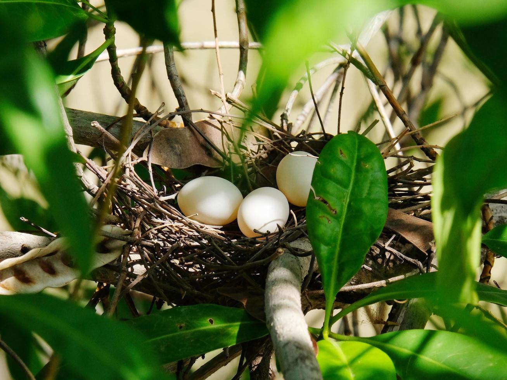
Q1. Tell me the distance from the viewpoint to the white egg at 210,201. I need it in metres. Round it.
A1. 0.29 metres.

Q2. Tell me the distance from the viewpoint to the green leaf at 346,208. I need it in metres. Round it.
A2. 0.24 metres.

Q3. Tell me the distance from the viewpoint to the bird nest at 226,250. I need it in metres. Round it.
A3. 0.27 metres.

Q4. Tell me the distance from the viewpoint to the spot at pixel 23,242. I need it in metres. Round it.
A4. 0.26 metres.

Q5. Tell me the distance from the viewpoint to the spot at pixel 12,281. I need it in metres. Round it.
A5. 0.25 metres.

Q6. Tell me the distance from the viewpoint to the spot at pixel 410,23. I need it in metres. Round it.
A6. 0.42 metres.

